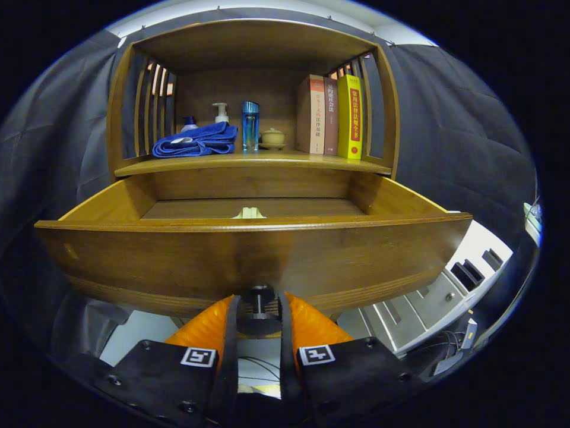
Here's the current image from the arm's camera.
Calculate the distance from the spot at (216,342) to the spot at (278,99). Give it in cm. Leave out the unit. 73
What distance separates the spot at (203,315) from the camera? Give it in cm. Leave out the unit. 10
Of the spot at (136,244) and the spot at (317,107), is the latter farther from the camera? Yes
The spot at (278,99) is how far from the camera? Give it in cm. Leave out the unit. 57
Work out how far the spot at (231,237) is from the camera's viewpoint. Give it in cm. Leave out the unit. 12
What depth does the camera see the spot at (216,342) at? Give it in cm. Leave out the unit. 7
